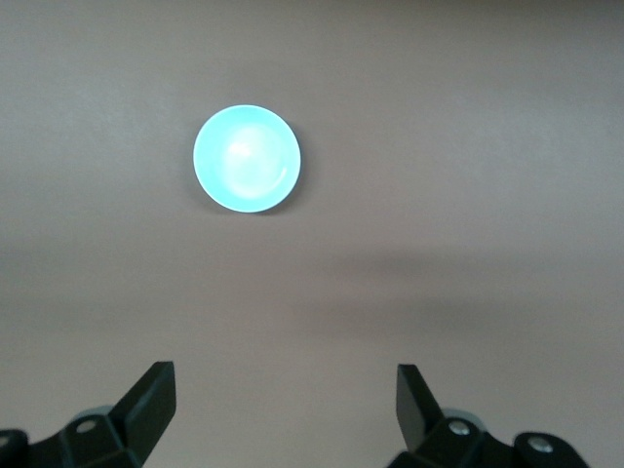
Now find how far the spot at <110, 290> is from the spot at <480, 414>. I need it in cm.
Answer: 54.6 cm
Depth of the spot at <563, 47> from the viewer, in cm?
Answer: 47.8 cm
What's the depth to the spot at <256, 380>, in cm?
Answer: 51.8 cm
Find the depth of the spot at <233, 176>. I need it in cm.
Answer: 46.8 cm
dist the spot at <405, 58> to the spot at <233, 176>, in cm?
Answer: 26.0 cm
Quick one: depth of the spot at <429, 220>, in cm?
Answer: 50.0 cm
